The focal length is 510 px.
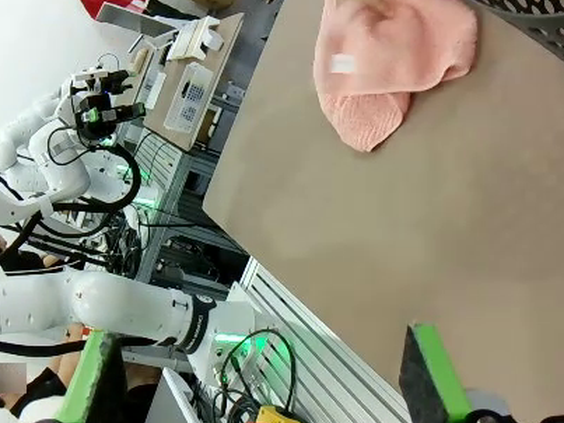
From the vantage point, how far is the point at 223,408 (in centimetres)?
102.5

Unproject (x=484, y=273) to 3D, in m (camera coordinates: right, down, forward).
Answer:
(0.200, 0.061, 0.469)

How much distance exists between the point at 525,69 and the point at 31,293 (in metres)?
0.810

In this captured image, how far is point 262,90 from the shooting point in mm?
1081

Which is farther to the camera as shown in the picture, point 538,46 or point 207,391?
point 207,391

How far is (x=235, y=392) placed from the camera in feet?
3.331

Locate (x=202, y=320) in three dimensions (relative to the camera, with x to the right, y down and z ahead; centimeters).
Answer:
(-16.2, 22.3, 101.5)

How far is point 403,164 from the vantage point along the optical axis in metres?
0.623

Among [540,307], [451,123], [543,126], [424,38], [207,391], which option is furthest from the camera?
[207,391]

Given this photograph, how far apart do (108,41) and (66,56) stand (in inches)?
12.88

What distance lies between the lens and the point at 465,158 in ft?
1.758

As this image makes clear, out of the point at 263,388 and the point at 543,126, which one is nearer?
the point at 543,126

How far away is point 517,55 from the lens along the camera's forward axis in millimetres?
505

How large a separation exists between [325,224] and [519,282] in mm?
342

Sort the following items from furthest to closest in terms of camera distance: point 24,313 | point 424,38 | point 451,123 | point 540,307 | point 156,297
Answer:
point 156,297
point 24,313
point 424,38
point 451,123
point 540,307

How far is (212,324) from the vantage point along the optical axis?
3.340ft

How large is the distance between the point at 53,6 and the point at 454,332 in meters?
3.583

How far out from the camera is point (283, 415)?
861 millimetres

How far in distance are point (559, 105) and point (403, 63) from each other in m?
0.241

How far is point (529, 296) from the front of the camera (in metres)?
0.417

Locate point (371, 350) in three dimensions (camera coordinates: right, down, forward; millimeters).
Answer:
(106, 162, 571)

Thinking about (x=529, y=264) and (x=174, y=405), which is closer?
(x=529, y=264)

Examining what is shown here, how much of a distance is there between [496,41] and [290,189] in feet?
1.388
